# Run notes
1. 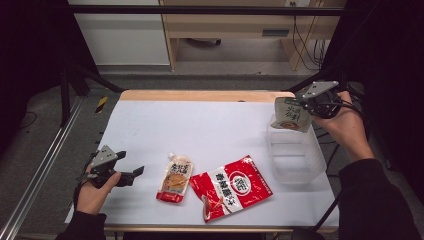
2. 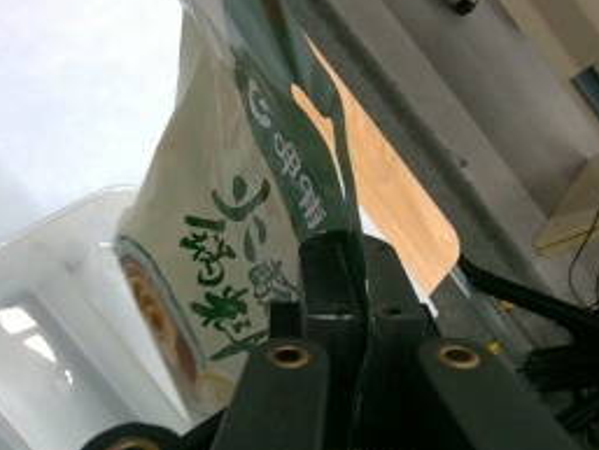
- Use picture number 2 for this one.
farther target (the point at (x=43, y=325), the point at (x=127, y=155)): the point at (x=127, y=155)
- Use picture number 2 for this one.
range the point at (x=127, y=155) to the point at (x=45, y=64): 70 mm
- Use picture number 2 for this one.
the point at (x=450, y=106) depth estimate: 1505 mm
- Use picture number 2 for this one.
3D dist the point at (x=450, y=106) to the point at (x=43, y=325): 1439 mm
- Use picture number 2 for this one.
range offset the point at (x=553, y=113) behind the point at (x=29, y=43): 1484 mm
